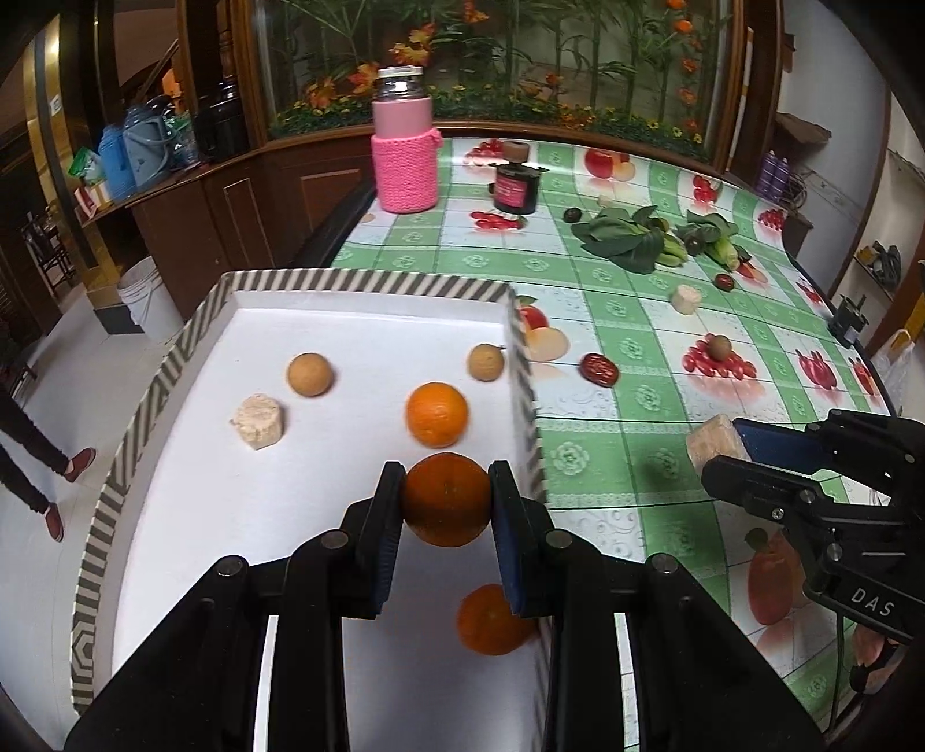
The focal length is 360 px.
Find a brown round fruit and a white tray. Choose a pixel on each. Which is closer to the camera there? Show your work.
Brown round fruit: pixel (310, 374), depth ≈ 19.6 cm
White tray: pixel (200, 497), depth ≈ 15.8 cm
Comparison: 15.8 < 19.6
Closer: white tray
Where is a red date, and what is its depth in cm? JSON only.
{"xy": [595, 367], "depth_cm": 22.2}
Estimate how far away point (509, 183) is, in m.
0.38
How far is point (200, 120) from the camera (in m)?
0.78
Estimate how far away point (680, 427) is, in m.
0.20
